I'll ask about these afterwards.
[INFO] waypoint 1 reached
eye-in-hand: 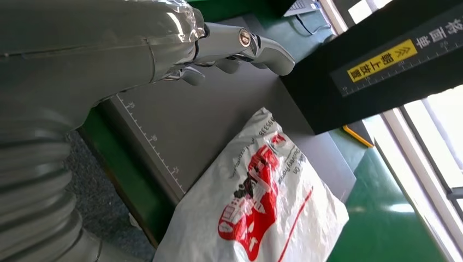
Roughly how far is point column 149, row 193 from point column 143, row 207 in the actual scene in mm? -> 18 millimetres
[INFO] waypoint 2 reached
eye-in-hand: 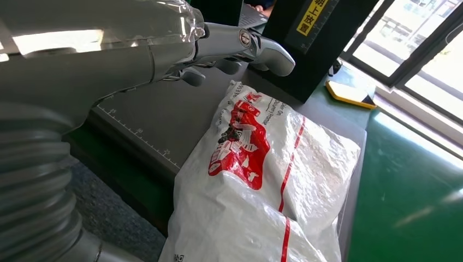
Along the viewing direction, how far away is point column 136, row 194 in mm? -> 273 millimetres
